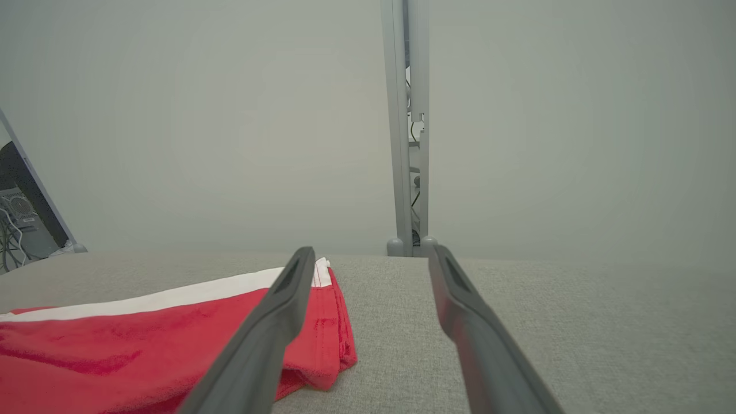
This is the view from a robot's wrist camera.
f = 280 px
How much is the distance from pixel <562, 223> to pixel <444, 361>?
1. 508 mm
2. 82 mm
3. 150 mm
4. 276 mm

1

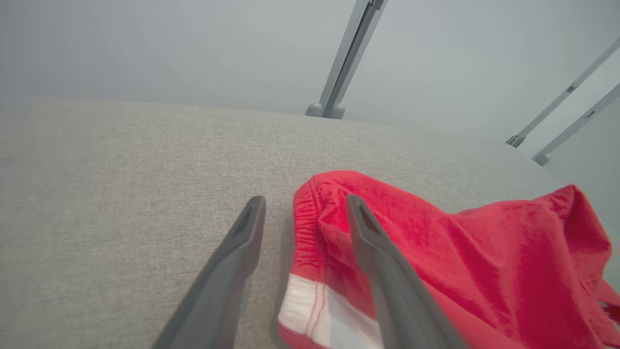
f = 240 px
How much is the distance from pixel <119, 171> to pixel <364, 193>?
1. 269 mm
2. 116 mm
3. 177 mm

3

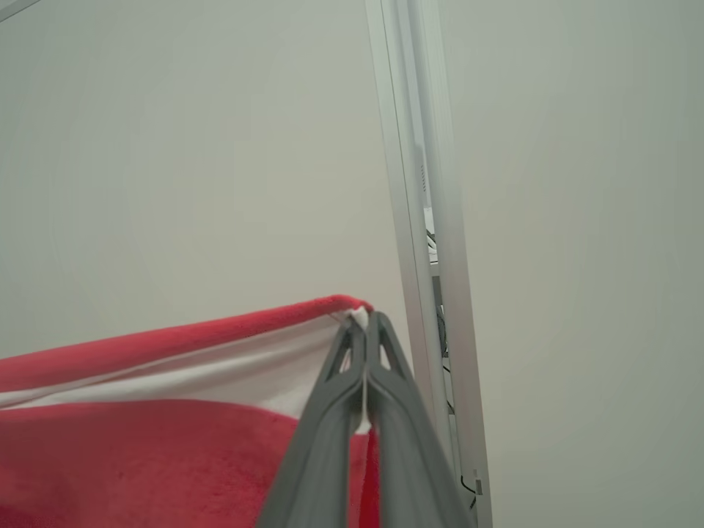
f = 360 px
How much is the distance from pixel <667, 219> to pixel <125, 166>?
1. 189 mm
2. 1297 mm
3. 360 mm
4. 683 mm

4

